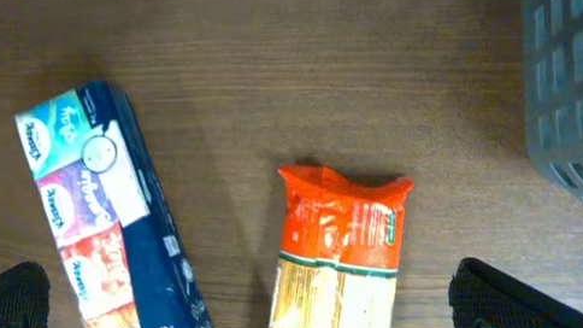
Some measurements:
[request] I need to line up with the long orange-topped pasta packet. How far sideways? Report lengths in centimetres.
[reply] right: 5.5
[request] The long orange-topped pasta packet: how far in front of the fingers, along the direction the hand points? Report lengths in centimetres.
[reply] 14.1
